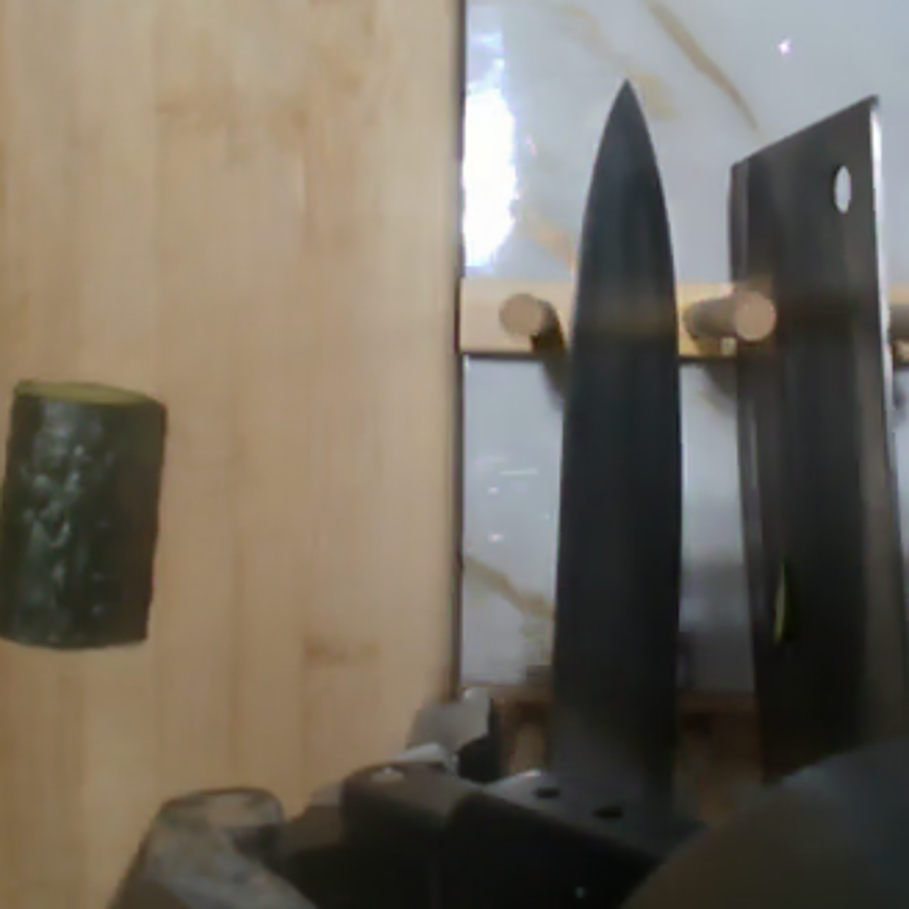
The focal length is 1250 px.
Is the cucumber seen at column 70, row 577 too wide for a parallel gripper with a 20 mm stroke? Yes or no? Yes.
To get the cucumber seen at column 70, row 577 to the wooden board seen at column 23, row 142, which way does it have to go in the frame: down or up? Up.
